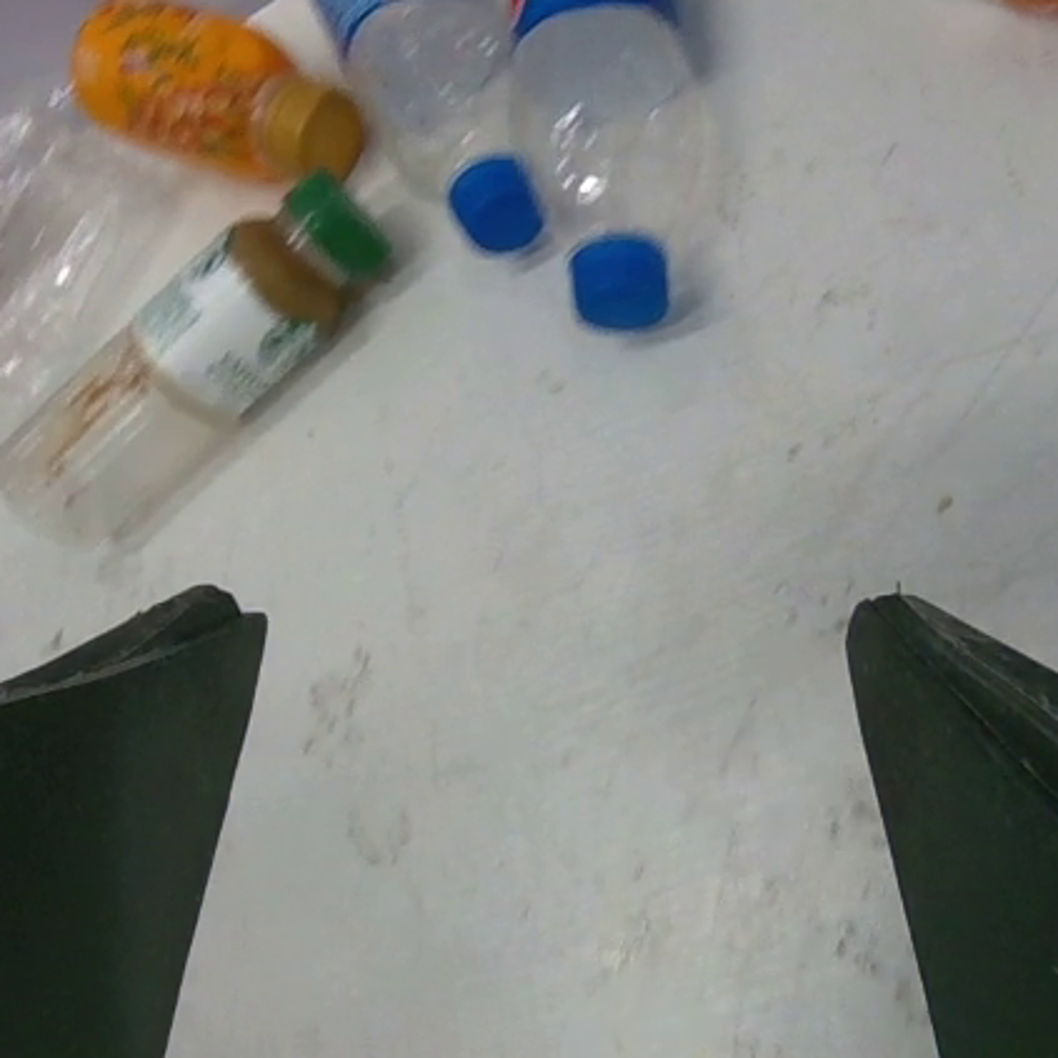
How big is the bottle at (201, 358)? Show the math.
Physical size ≈ 17.1 cm
Edges: (36, 524), (354, 205)
Size in the image = √((354 − 36)² + (524 − 205)²) = 450 px
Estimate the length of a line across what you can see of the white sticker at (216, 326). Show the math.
Physical size ≈ 5.2 cm
Edges: (172, 278), (272, 387)
Size in the image = √((272 − 172)² + (387 − 278)²) = 148 px
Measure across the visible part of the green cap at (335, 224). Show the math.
Physical size ≈ 4.2 cm
Edges: (295, 184), (382, 271)
Size in the image = √((382 − 295)² + (271 − 184)²) = 123 px
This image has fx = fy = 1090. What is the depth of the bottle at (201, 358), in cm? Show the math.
Distance from the camera = focal length × physical size / size in the image = 1090 × 17.1 / 450 = 41.4 cm
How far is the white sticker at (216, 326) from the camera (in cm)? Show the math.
Distance from the camera = focal length × physical size / size in the image = 1090 × 5.2 / 148 = 38.3 cm
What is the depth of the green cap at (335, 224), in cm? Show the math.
Distance from the camera = focal length × physical size / size in the image = 1090 × 4.2 / 123 = 37.2 cm
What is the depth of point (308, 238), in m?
0.381
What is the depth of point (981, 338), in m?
0.296
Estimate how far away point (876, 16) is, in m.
0.349
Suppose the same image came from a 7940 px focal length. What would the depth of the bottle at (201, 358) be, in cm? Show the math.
Distance from the camera = focal length × physical size / size in the image = 7940 × 17.1 / 450 = 301.7 cm
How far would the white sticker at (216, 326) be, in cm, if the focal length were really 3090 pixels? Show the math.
Distance from the camera = focal length × physical size / size in the image = 3090 × 5.2 / 148 = 108.6 cm
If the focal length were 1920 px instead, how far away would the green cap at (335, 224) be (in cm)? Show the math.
Distance from the camera = focal length × physical size / size in the image = 1920 × 4.2 / 123 = 65.6 cm
